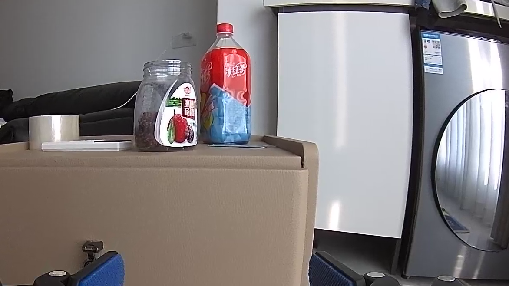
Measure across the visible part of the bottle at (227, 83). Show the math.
Physical span ≈ 8.4 cm
Endpoints: (200, 83), (250, 83)
Span in the image = 250 − 200 = 50 px
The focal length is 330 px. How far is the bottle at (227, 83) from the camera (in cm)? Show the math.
Distance = focal length × physical span / span in the image = 330 × 8.4 / 50 = 55.4 cm
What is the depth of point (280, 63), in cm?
103.6
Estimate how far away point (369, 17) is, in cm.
86.9
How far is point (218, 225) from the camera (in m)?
0.305
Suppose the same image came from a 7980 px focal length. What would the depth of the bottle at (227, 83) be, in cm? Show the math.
Distance = focal length × physical span / span in the image = 7980 × 8.4 / 50 = 1340.6 cm
